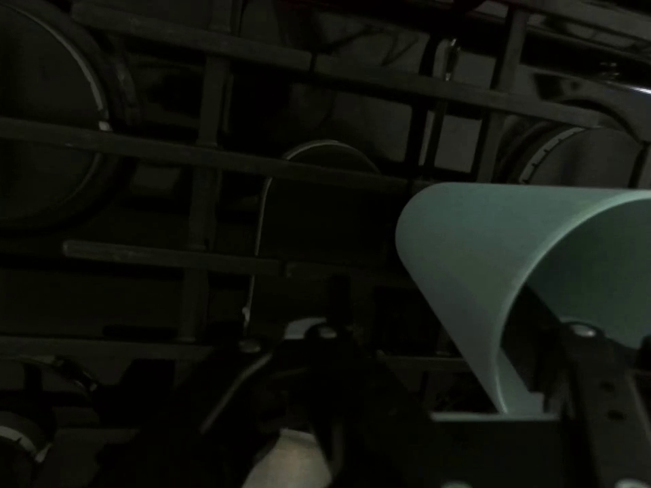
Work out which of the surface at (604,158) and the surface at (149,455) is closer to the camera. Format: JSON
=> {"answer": "surface at (149,455)"}
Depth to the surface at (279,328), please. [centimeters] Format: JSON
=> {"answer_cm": 31.0}
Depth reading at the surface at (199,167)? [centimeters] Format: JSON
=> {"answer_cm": 24.3}
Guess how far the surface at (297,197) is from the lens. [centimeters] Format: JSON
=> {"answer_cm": 29.2}
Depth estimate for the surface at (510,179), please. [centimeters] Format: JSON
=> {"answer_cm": 32.6}
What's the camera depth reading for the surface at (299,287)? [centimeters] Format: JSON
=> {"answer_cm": 30.5}
